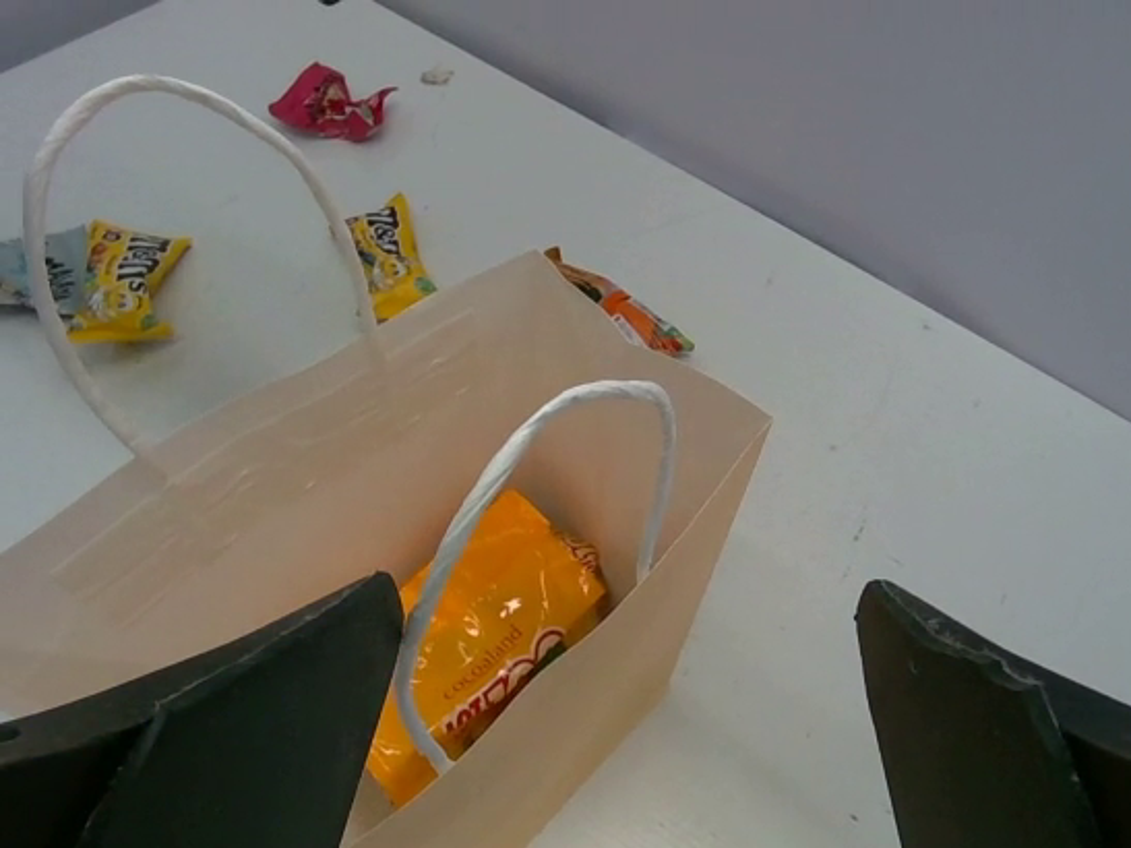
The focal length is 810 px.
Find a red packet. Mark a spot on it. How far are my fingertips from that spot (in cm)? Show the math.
Where the fingertips would meet: pixel (627, 598), depth ≈ 14.9 cm
Red packet: pixel (333, 98), depth ≈ 70.2 cm
Ahead = object depth - fingertip depth = 70.2 - 14.9 = 55.3 cm
Right of the fingertips ≈ -28.1 cm
Down from the fingertips ≈ -37.5 cm
Straight-line distance = sqrt(ahead^2 + right^2 + down^2) = sqrt(55.3^2 + (-28.1)^2 + (-37.5)^2) = 72.5 cm
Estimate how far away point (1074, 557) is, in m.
0.572
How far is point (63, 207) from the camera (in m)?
0.629
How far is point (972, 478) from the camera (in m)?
0.596
